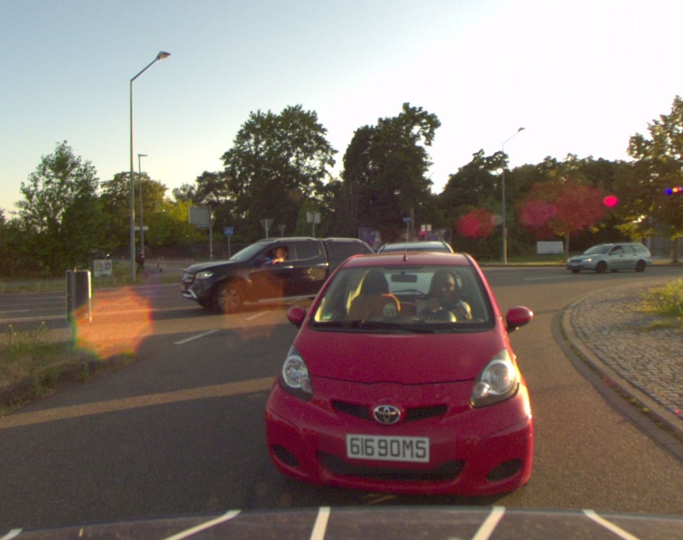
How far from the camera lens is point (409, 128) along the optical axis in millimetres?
50280

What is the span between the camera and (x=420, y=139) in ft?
163

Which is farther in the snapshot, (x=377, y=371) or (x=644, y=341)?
(x=644, y=341)

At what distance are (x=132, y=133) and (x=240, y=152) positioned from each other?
145 ft

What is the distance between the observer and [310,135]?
2784 inches

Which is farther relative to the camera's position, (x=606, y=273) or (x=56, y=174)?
(x=56, y=174)

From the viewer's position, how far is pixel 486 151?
3006 inches

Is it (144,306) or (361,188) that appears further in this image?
(361,188)

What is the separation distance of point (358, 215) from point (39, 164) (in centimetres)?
3041

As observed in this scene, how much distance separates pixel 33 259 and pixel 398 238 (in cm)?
3473

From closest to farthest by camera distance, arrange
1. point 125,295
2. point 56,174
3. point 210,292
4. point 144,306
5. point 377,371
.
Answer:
1. point 377,371
2. point 210,292
3. point 144,306
4. point 125,295
5. point 56,174

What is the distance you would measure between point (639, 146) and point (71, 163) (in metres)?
43.3

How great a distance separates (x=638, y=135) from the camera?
42.9 metres

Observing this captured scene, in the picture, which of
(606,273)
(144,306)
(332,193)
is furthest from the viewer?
(332,193)

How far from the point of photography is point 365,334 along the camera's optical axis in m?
4.69

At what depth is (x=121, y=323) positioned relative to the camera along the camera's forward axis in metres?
11.9

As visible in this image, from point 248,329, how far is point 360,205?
42.5 metres

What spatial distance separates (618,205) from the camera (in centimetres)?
4314

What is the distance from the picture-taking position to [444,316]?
4480mm

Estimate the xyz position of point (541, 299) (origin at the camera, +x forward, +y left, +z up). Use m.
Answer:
(14.50, -5.49, -0.81)

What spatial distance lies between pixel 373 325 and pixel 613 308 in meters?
9.15

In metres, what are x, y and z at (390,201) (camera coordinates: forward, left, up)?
(51.77, -4.82, 6.92)

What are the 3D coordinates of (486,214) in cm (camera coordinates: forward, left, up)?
(5797, -1603, 625)
